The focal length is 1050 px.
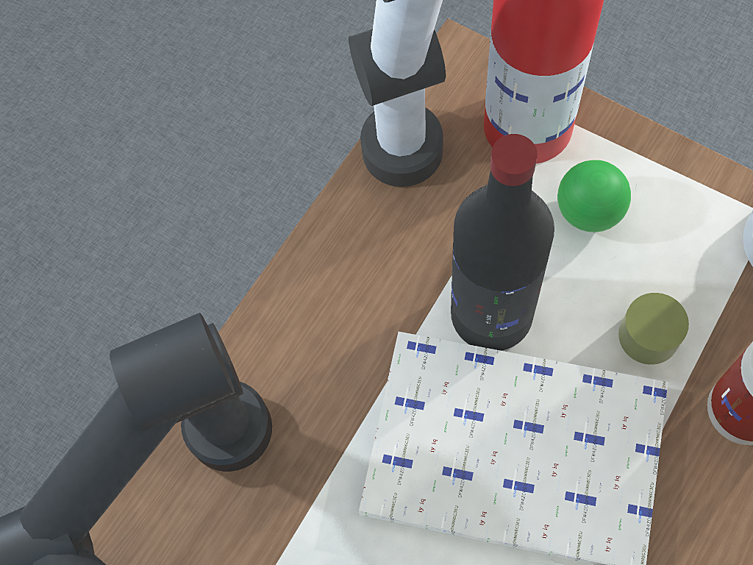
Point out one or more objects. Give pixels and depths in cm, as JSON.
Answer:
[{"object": "bottle", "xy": [501, 250], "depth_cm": 76.3}, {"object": "ball", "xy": [594, 196], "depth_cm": 93.4}]

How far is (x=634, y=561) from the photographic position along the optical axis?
86.0 cm

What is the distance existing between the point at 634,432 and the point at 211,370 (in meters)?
0.411

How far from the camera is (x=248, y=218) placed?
1.728 meters

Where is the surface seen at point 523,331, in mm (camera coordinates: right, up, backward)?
(131, -44, -931)

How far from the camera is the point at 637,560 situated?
86.1cm

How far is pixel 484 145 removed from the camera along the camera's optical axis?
3.383ft

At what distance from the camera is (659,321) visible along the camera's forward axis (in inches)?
35.96

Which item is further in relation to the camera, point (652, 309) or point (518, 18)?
point (652, 309)

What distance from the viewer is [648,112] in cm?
176.1

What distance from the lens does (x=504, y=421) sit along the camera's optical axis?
2.986 ft

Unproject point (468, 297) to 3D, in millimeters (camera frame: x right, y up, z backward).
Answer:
(75, -12, -851)

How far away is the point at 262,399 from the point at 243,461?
5.5 centimetres

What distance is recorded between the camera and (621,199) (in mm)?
940

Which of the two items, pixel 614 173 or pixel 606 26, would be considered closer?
pixel 614 173

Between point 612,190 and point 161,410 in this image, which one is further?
point 612,190

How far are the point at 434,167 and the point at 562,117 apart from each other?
13.3cm

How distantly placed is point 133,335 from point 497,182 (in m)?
1.077
